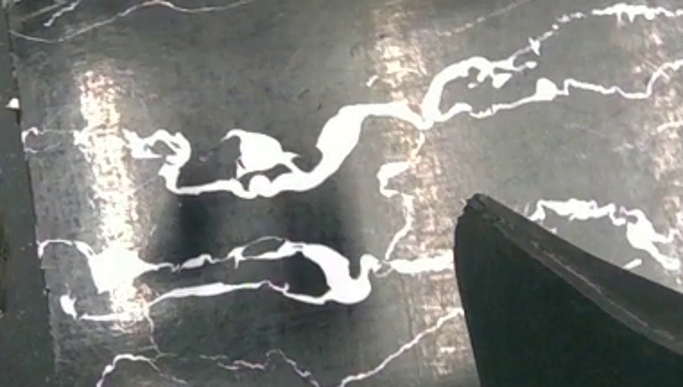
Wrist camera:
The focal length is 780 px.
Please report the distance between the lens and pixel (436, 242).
About 0.267 meters.
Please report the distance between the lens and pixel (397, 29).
About 0.261 meters.
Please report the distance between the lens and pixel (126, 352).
About 0.260 meters.
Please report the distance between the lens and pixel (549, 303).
About 0.110 meters.
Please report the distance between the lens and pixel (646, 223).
About 0.272 meters.
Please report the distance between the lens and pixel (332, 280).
About 0.264 meters.
